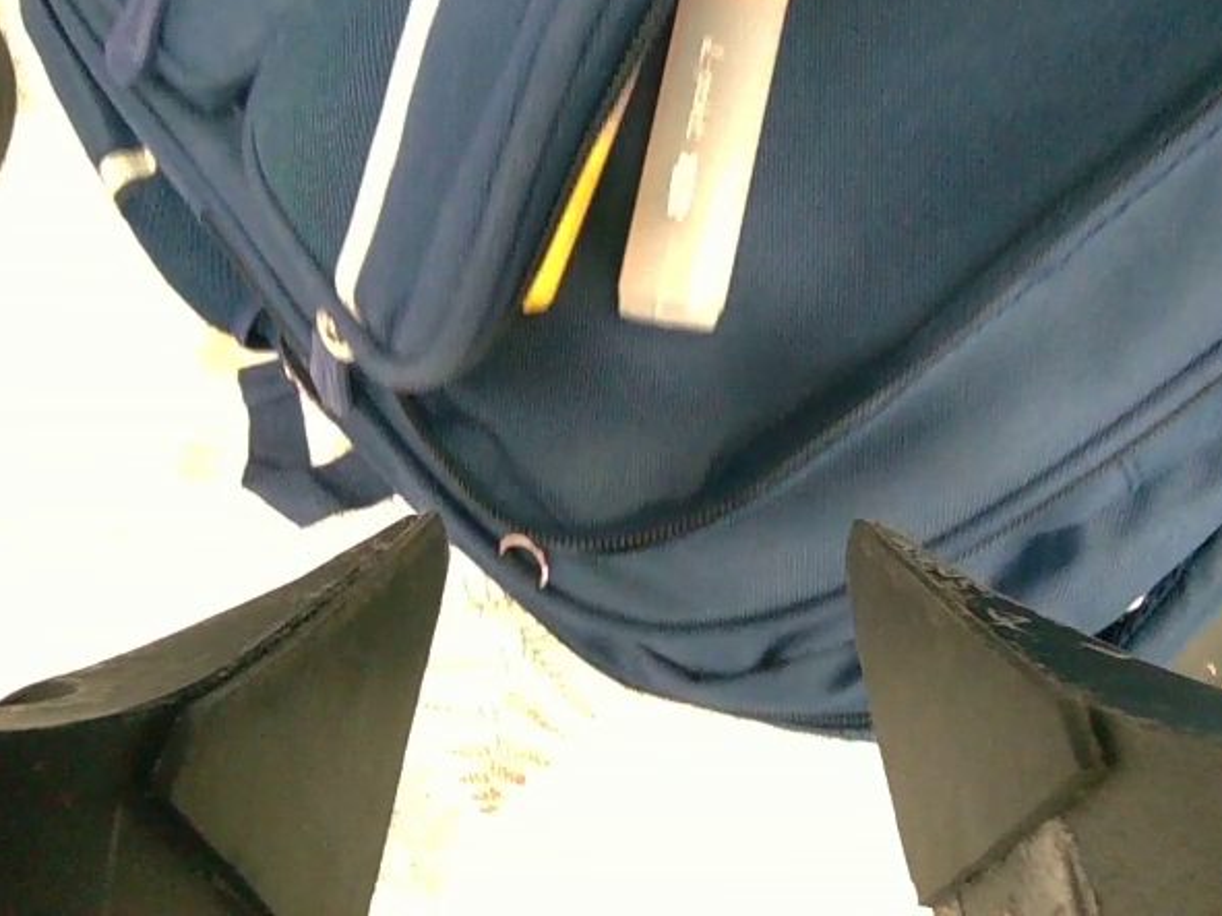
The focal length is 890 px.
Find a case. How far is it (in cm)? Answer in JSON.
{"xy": [695, 131], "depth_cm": 18.7}
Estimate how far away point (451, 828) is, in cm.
34.3
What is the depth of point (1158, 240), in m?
0.165
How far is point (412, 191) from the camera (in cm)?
14.8
